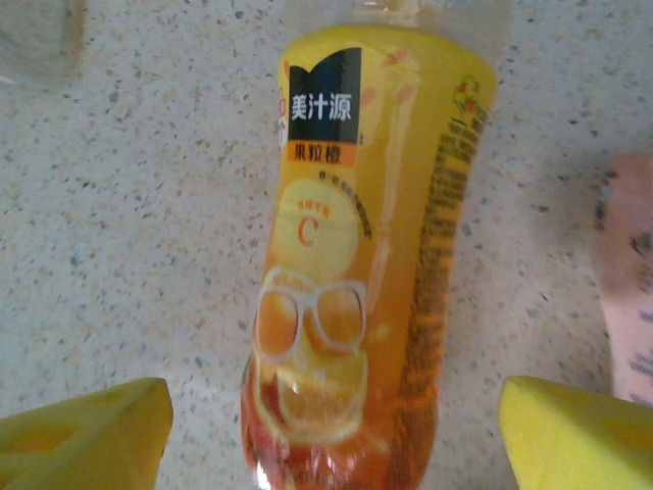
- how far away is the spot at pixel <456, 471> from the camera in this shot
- It's about 6.3 in away.
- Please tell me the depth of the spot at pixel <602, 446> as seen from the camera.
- The depth is 2.4 in.
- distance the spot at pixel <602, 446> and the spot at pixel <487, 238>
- Straight line: 3.8 in.
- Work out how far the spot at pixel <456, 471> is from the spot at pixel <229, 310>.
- The distance is about 4.5 in.
